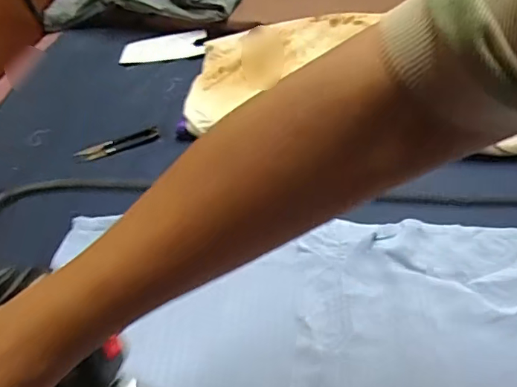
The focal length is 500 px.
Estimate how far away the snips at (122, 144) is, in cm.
59.3
